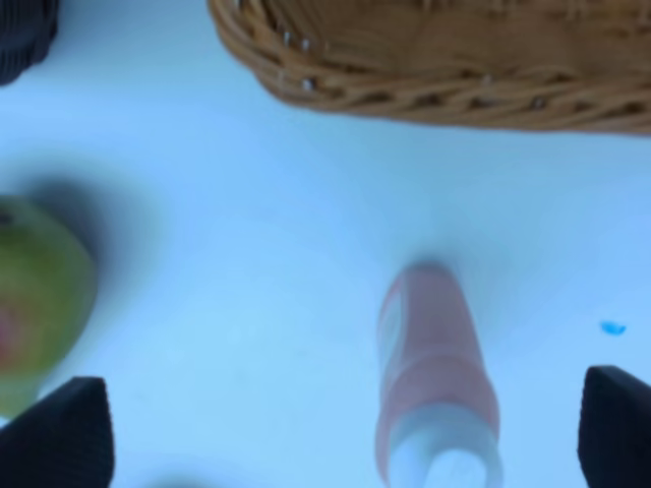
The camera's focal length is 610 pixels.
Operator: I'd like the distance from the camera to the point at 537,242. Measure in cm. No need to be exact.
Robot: around 25 centimeters
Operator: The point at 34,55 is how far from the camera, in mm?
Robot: around 212 millimeters
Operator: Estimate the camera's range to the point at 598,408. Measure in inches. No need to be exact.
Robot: around 4 inches
